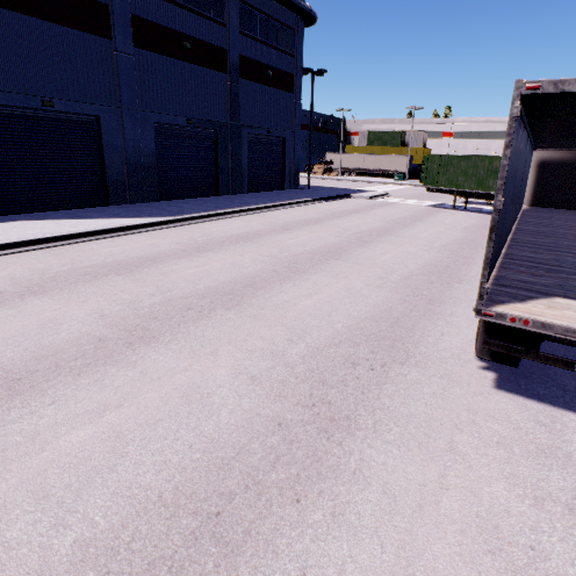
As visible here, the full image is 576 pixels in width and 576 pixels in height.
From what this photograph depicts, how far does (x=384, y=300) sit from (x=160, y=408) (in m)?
5.47

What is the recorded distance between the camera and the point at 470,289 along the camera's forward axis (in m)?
9.40

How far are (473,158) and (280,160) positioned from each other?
15.5 metres

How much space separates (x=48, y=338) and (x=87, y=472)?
3.48 meters

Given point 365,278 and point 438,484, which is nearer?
point 438,484

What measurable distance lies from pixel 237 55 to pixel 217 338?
24068 mm

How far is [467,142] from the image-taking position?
65.7 metres

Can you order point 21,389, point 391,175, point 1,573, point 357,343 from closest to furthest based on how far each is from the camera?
point 1,573, point 21,389, point 357,343, point 391,175

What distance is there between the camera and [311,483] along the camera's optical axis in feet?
12.7

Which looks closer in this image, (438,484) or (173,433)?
(438,484)

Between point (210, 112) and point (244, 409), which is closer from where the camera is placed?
point (244, 409)

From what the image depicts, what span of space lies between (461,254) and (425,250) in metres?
1.24

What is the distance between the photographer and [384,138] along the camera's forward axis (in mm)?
63553

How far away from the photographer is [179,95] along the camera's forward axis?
848 inches

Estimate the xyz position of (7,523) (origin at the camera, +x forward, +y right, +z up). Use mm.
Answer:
(3513, -2406, -2011)

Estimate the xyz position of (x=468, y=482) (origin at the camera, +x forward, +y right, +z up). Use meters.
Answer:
(3.86, 1.87, -1.99)

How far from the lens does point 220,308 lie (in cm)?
798

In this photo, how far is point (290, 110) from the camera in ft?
100

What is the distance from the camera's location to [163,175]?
22323 mm

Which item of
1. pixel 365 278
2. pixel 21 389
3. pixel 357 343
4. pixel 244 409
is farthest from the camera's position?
pixel 365 278

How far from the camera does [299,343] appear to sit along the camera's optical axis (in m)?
6.60

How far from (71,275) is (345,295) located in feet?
22.7

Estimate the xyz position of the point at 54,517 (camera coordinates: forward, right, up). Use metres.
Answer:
(3.56, -2.05, -2.00)
